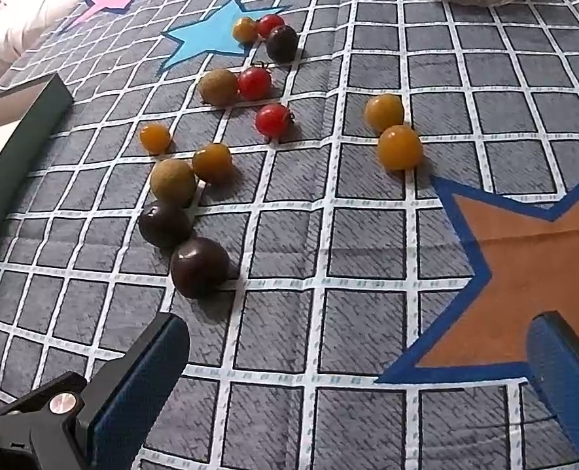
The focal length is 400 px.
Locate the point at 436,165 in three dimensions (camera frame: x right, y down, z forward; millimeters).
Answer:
(75, -35, 194)

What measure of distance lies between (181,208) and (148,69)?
7.06 inches

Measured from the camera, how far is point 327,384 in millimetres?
150

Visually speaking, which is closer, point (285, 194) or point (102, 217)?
point (285, 194)

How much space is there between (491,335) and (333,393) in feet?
0.220

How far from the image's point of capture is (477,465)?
11.8 centimetres

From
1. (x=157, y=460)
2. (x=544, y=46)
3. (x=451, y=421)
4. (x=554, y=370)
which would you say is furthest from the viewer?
(x=544, y=46)

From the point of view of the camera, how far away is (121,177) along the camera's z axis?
250 mm

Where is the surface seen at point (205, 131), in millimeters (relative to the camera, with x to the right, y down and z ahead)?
(-56, -66, 254)

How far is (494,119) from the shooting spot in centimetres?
20.0

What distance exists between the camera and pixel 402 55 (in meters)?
0.250

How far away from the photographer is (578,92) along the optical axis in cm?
19.6

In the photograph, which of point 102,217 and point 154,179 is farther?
point 102,217

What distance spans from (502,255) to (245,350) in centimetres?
11.9

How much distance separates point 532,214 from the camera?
0.165 meters

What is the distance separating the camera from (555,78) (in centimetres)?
20.7

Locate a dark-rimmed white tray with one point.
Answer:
(6, 161)

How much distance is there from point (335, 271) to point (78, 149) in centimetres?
23.3
